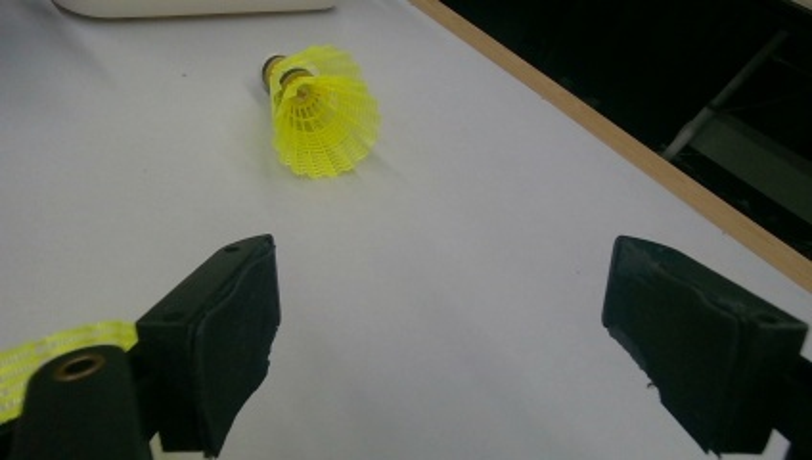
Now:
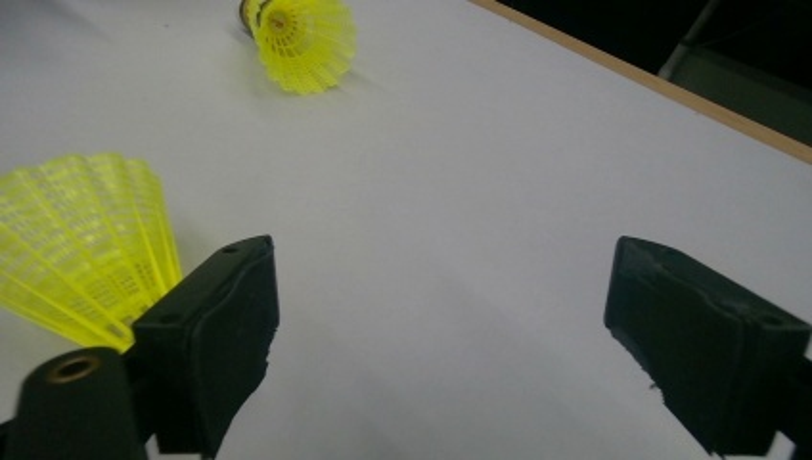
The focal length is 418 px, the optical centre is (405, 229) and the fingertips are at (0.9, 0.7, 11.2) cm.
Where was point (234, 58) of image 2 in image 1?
[248, 122]
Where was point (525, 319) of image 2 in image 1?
out of view
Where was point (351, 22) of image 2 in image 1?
[376, 110]
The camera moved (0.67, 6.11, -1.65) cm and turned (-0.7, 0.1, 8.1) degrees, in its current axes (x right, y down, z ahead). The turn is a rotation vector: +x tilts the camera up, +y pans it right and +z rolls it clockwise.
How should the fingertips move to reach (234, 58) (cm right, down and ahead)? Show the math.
Match in image 1: (248, 122)
Lens distortion: small
Corrected for the turn = (248, 122) rotated by (0.7, -0.1, -8.1) degrees = (233, 140)
Shift in y = 140 - 58 = 82 px
Pixels from centre = 140 - 229 = -89 px
Depth = (focal length * move down - pixels from centre * move ahead) / shift = (418 * 6.11 - (-89) * (-1.65)) / 82 = (2553.98 - 146.85) / 82 = 2407.13 / 82 = 29.4 cm
Right of the camera ≈ -12.1 cm
Down from the camera ≈ -12.1 cm
Offset = (right, down, depth) - fingertips = (-12.1, -12.1, 29.4) - (0.9, 0.7, 11.2) = (-13.0, -12.8, 18.2) cm
Is that point where the fingertips would close? no
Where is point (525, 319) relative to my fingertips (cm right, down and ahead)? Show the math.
Match in image 1: out of view, so can't triangulate
Depth ≈ 18.5 cm
Right of the camera = (x - centre x) * depth / focal length = (525 - 405) * 18.5 / 418 = 5.3 cm
Down from the camera = (y - centre y) * depth / focal length = (319 - 229) * 18.5 / 418 = 4.0 cm
Offset = (right, down, depth) - fingertips = (5.3, 4.0, 18.5) - (0.9, 0.7, 11.2) = (4.4, 3.3, 7.3) cm
Is that point where the fingertips would close? no
